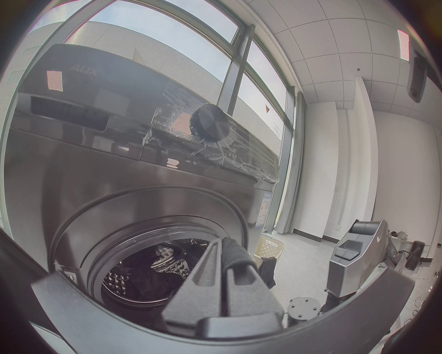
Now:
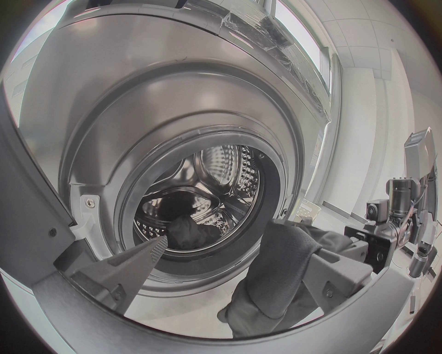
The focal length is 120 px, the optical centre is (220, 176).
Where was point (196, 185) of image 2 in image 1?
hidden
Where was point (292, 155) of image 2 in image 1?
[232, 226]
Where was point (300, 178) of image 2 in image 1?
[246, 239]
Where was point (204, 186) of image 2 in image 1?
hidden
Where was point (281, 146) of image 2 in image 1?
[217, 225]
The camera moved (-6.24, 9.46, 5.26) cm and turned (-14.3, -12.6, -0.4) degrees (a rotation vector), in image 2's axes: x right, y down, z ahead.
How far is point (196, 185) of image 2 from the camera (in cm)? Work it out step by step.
In image 1: hidden, so can't triangulate
Depth by eye ≈ 45.7 cm
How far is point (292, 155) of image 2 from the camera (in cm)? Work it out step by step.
In image 1: (232, 226)
Lens distortion: too large to triangulate
Depth by eye ≈ 22.6 cm
